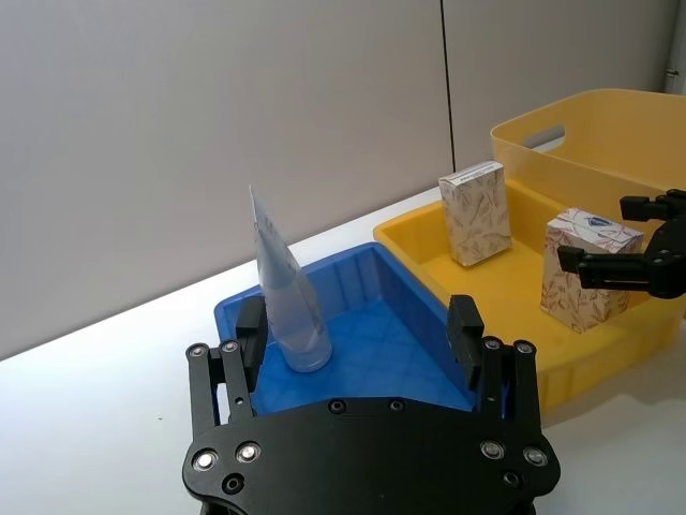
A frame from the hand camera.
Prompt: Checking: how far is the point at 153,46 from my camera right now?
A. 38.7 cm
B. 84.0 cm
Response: A.

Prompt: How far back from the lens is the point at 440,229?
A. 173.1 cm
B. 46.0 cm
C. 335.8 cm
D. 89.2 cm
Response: B.

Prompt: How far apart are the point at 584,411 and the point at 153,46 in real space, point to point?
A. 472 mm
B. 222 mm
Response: A.

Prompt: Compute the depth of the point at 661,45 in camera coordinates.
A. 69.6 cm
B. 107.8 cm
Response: A.

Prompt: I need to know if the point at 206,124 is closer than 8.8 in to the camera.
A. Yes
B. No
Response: B.

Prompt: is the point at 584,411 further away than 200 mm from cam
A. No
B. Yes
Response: B.

